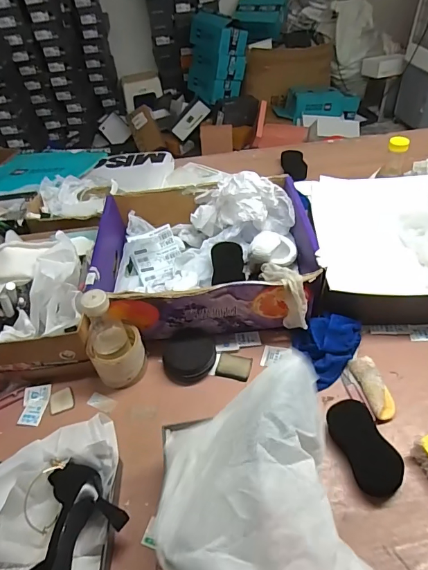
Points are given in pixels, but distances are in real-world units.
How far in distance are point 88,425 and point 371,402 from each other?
0.437 meters

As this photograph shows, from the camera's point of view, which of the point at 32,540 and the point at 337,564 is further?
the point at 32,540

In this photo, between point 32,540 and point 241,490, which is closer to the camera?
point 241,490

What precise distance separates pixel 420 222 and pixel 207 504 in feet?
2.258

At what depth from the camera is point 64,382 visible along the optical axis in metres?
0.723

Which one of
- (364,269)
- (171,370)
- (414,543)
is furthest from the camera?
(364,269)

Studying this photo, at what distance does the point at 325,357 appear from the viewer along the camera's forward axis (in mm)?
676

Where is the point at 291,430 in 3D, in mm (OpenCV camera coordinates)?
(70, 131, 358)

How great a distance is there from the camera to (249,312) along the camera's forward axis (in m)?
0.713

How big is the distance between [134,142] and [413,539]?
103.12 inches

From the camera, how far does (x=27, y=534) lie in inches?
20.40

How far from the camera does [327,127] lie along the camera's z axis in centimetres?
241.5

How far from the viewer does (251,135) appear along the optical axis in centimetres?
259.1

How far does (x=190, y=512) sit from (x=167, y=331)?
0.407m

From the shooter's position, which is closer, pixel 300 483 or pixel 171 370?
pixel 300 483

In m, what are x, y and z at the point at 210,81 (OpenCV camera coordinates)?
(-0.025, -1.356, 2.660)

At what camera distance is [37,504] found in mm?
558

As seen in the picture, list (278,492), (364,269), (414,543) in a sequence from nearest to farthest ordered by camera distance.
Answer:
1. (278,492)
2. (414,543)
3. (364,269)

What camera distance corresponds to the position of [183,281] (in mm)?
747

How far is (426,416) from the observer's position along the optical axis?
24.29 inches

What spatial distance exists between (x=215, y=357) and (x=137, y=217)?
376 millimetres

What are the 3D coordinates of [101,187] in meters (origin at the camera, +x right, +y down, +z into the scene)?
(-0.284, -0.247, 1.005)

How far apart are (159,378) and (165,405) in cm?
5.4
